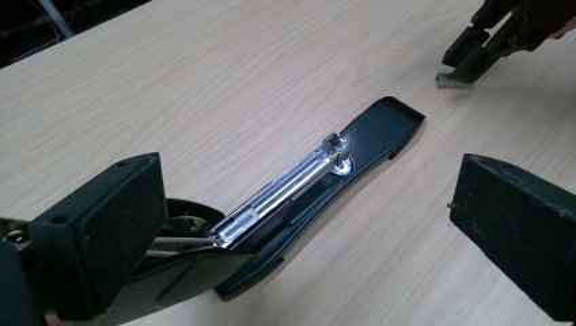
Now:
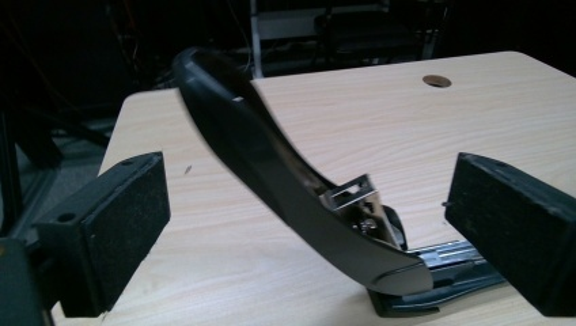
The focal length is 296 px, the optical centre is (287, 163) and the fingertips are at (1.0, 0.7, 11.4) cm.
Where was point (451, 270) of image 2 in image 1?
[276, 216]
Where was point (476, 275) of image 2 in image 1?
[306, 204]
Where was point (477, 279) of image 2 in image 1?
[310, 206]
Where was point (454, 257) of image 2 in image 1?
[270, 204]
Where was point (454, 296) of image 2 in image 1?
[293, 236]
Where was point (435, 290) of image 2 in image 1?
[271, 241]
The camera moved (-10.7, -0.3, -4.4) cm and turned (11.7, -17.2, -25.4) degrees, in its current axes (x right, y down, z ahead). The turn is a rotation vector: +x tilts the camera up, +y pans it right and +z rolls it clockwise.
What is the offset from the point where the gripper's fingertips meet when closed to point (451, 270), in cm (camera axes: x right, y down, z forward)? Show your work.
In image 1: (276, 216)
Lens distortion: small
Corrected for the turn = (276, 216) rotated by (-11.7, 17.2, 25.4) degrees = (328, 292)
Disparity in x = 328 − 451 = -123 px
Pixels from centre = 328 − 287 = 41 px
Depth = (focal length × move right − pixels from centre × move ahead) ÷ disparity = (296 × (-10.7) − 41 × (-4.4)) ÷ (-123) = (-3167.2 − (-180.4)) ÷ (-123) = -2986.8 ÷ (-123) = 24.3 cm
Right of the camera ≈ 13.6 cm
Down from the camera ≈ 8.9 cm
Offset = (right, down, depth) − fingertips = (13.6, 8.9, 24.3) − (1.0, 0.7, 11.4) = (12.6, 8.2, 12.9) cm
Between the fingers? no
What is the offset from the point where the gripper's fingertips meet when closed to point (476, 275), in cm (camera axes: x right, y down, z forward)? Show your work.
In image 1: (306, 204)
Lens distortion: small
Corrected for the turn = (306, 204) rotated by (-11.7, 17.2, 25.4) degrees = (364, 297)
Disparity in x = 364 − 476 = -112 px
Pixels from centre = 364 − 287 = 77 px
Depth = (focal length × move right − pixels from centre × move ahead) ÷ disparity = (296 × (-10.7) − 77 × (-4.4)) ÷ (-112) = (-3167.2 − (-338.8)) ÷ (-112) = -2828.4 ÷ (-112) = 25.3 cm
Right of the camera ≈ 16.3 cm
Down from the camera ≈ 9.7 cm
Offset = (right, down, depth) − fingertips = (16.3, 9.7, 25.3) − (1.0, 0.7, 11.4) = (15.3, 9.0, 13.9) cm
Between the fingers? no
